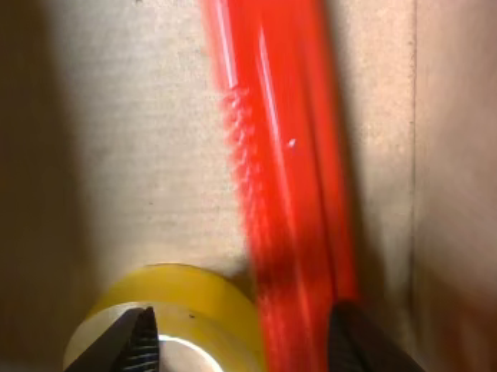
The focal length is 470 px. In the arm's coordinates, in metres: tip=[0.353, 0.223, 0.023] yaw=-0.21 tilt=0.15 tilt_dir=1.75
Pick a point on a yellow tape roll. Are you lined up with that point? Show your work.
Yellow tape roll: at (206, 315)
Where the gripper would land: (249, 264)
Gap right in the image ≈ -0.010 m
Gap up in the image ≈ -0.007 m
Image right, in the arm's axes = (cos(yaw), sin(yaw)) = (cos(-0.21), sin(-0.21)) = (0.978, -0.208)
Image up, in the arm's axes = (-sin(yaw), cos(yaw)) = (0.208, 0.978)
Move = gap right * image right + gap up * image up = -0.010 * (0.978, -0.208) + (-0.007) * (0.208, 0.978) = (-0.011, -0.005) m
Goal = tip + move = (0.353, 0.223) + (-0.011, -0.005) = (0.342, 0.218) m
Length of the move = sqrt((-0.011)^2 + (-0.005)^2) = 0.012 m
Lined up (within 0.02 m)? 0.012 < 0.02, so yes
